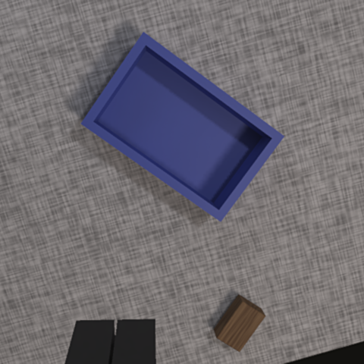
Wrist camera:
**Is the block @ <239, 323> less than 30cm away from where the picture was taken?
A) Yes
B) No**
B

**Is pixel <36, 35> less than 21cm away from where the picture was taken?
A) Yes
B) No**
B

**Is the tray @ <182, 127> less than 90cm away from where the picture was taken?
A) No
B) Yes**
B

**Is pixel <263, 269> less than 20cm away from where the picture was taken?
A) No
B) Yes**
A

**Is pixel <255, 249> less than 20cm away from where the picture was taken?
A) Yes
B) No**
B

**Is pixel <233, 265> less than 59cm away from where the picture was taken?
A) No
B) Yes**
B

